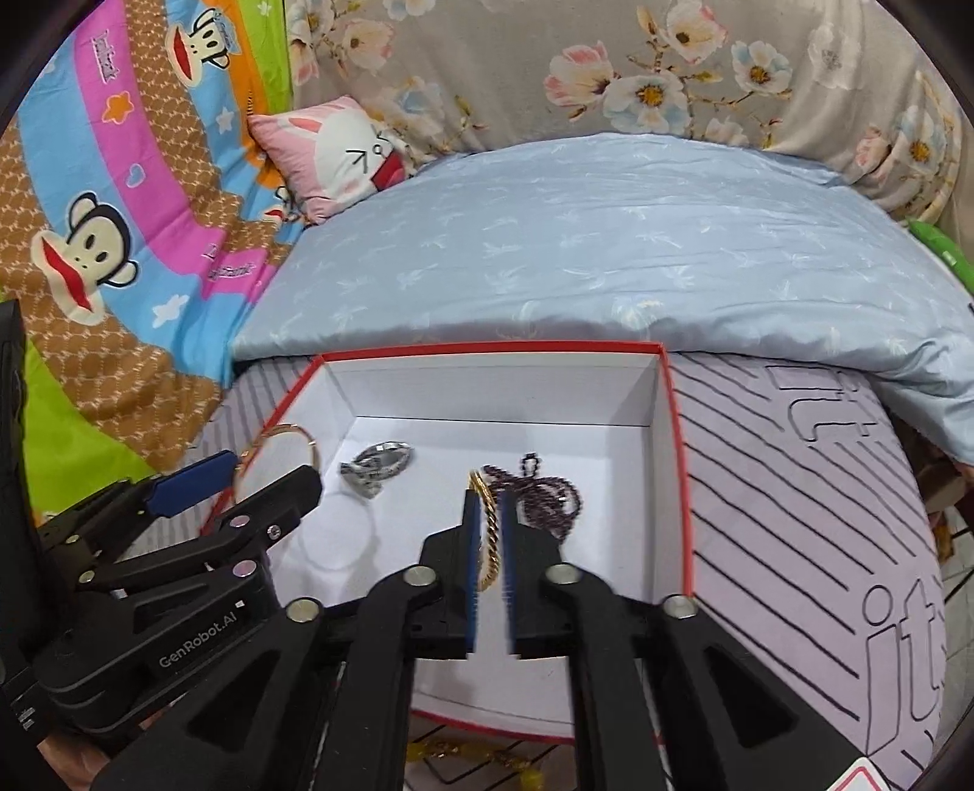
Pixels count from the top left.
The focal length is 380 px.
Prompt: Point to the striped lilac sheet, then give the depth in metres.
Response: (792, 487), 0.167 m

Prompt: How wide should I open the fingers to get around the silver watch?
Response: 0.026 m

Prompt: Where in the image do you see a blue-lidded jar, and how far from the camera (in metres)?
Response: not found

